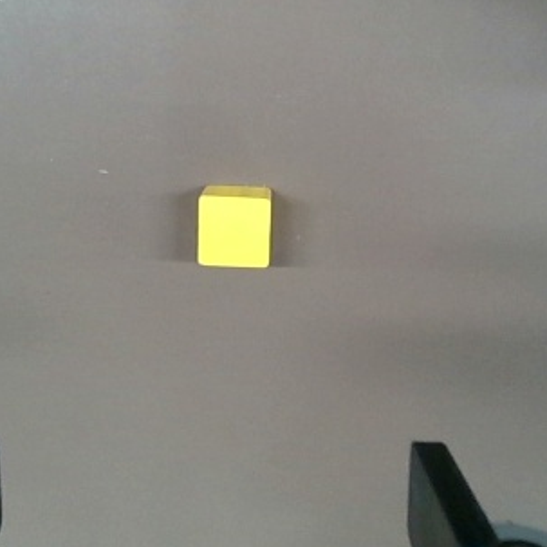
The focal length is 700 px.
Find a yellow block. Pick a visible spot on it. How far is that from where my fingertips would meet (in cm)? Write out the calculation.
Where the fingertips would meet: at (211, 459), depth ≈ 16.4 cm
Yellow block: at (235, 228), depth ≈ 47.8 cm
Forward = object depth - fingertip depth = 47.8 - 16.4 = 31.4 cm
Right of the fingertips ≈ -0.4 cm
Down from the fingertips ≈ -4.4 cm
Total distance = √(forward² + right² + down²) = √(31.4² + (-0.4)² + (-4.4)²) = 31.7 cm
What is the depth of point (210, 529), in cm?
57.6
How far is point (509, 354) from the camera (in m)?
0.539
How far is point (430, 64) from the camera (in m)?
0.502
